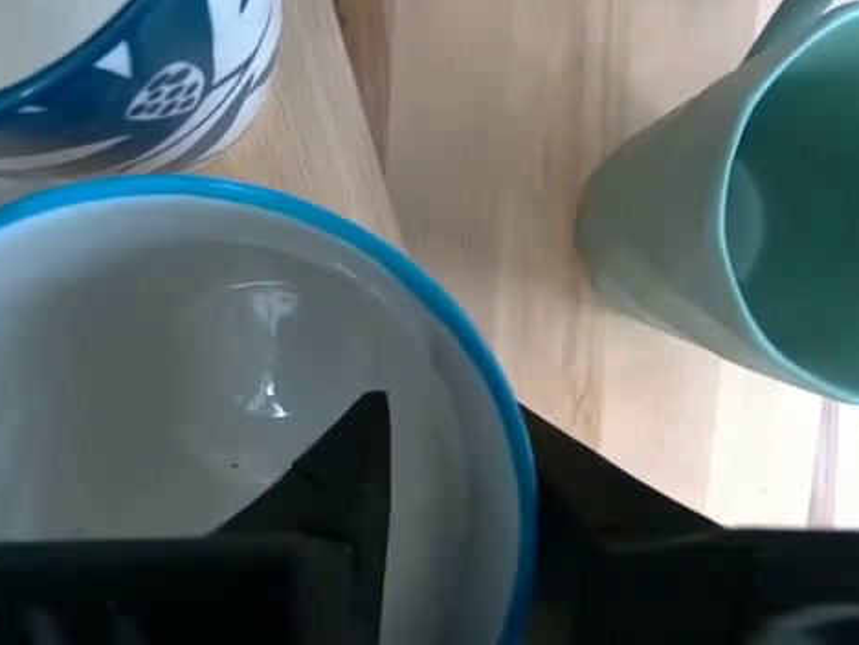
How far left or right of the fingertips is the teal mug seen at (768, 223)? I need to move sideways to line up with the teal mug seen at (768, 223), and the move is 0.130m right.
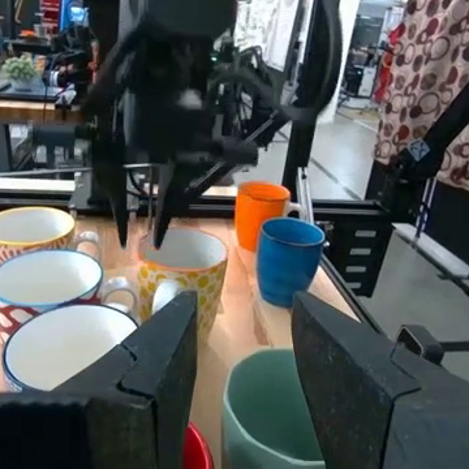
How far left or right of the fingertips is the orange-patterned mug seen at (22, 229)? I need to move sideways to line up with the orange-patterned mug seen at (22, 229), and the move is 0.193m left.
